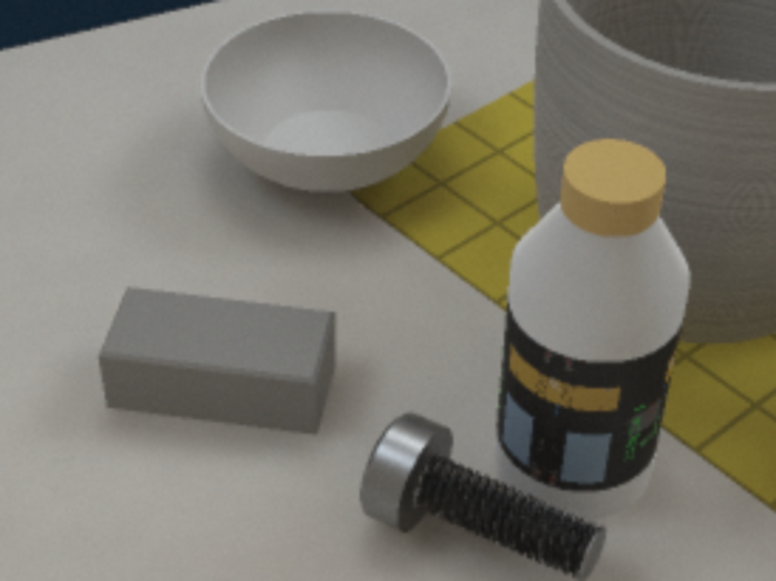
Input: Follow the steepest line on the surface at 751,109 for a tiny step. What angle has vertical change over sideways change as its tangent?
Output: 90°
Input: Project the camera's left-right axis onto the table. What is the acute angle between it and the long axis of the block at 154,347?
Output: 9°
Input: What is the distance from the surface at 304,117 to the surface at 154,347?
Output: 6.9 inches
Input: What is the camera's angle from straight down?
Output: 47°
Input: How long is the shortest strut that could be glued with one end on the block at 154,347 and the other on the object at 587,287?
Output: 2.5 inches
